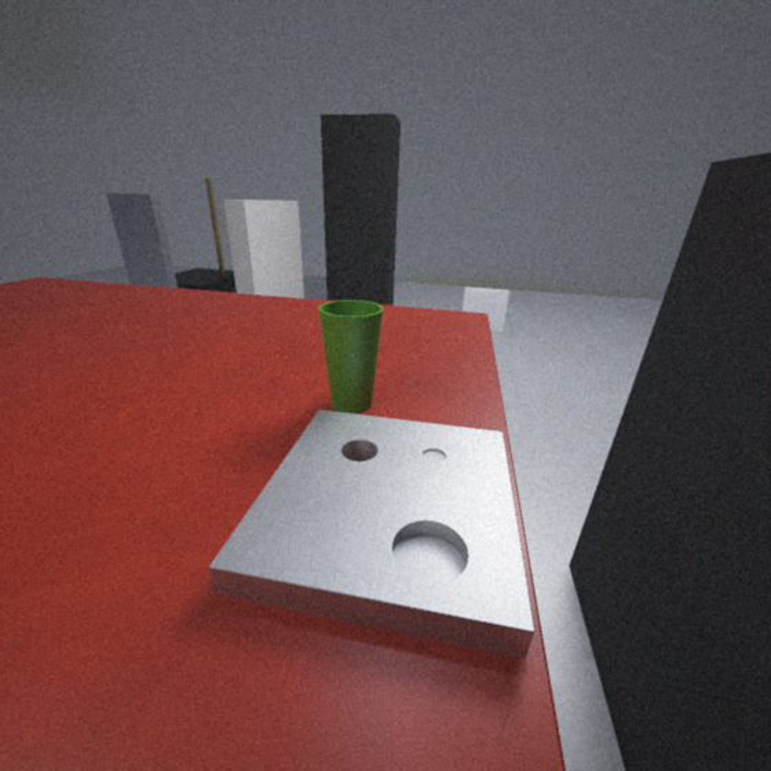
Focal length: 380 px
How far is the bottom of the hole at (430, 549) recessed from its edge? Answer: 1.2 centimetres
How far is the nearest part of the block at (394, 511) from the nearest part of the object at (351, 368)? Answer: 3.4 centimetres
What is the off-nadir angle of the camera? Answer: 64 degrees
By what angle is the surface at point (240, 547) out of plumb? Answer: 90 degrees
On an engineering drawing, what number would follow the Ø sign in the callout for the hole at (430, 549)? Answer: 4.7 centimetres
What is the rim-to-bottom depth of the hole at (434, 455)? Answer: 0.4 centimetres
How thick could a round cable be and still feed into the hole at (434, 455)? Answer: 2.0 centimetres
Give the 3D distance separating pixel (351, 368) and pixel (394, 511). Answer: 17.2 centimetres
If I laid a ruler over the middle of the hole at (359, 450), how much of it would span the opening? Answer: 3.2 centimetres
